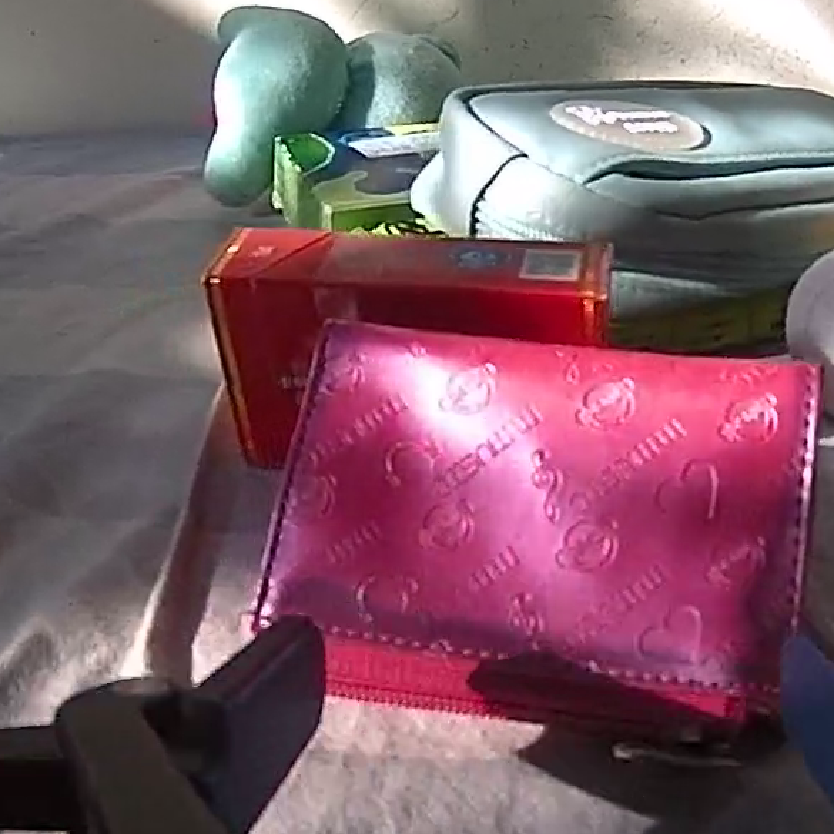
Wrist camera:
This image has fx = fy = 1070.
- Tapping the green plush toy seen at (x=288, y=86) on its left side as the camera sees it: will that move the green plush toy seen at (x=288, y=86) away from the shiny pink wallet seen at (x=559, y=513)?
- no
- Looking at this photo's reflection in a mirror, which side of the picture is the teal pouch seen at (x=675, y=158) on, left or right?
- left
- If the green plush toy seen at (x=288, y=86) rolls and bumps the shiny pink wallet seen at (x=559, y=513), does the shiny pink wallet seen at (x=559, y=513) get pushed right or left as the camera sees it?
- right
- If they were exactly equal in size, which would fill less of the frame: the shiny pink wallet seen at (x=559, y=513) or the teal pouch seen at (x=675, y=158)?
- the teal pouch
